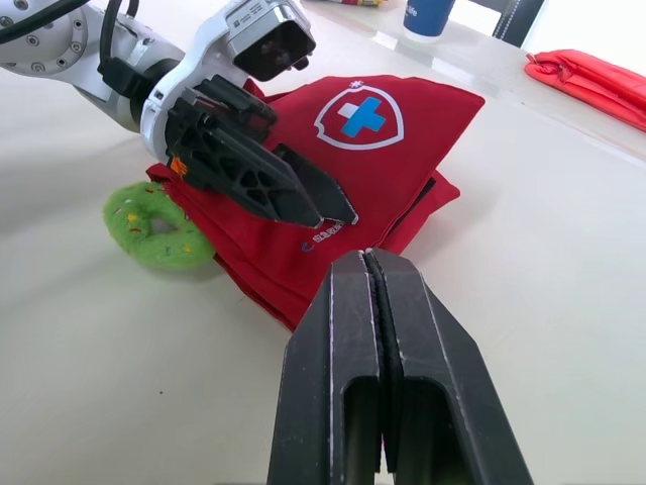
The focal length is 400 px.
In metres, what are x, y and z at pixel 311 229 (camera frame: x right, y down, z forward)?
(-0.007, -0.007, 0.247)

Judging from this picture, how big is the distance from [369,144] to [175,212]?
135 mm

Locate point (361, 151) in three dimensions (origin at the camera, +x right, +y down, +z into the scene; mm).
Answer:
(26, -60, 266)

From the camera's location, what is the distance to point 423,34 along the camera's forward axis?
0.564m

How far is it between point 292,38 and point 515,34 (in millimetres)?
717

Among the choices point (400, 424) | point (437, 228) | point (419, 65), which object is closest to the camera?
point (400, 424)

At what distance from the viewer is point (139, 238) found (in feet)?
0.788

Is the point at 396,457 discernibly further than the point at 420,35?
No

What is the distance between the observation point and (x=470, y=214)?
32.4 centimetres

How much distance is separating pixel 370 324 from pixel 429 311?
1.1 centimetres

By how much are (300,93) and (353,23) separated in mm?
348

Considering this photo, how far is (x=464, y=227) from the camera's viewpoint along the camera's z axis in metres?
0.312

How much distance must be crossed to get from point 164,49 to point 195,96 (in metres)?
0.060

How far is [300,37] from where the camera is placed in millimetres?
226

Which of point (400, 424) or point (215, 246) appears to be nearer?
point (400, 424)

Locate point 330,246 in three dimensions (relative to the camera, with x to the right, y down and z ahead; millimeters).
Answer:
(5, 3, 242)

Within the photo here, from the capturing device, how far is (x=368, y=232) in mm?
244

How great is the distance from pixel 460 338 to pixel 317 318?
2.4cm

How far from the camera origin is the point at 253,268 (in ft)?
0.779

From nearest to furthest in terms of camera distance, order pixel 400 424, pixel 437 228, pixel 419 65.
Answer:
pixel 400 424 < pixel 437 228 < pixel 419 65

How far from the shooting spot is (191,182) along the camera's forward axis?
233 mm

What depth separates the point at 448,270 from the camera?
10.99 inches

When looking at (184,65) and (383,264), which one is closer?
(383,264)
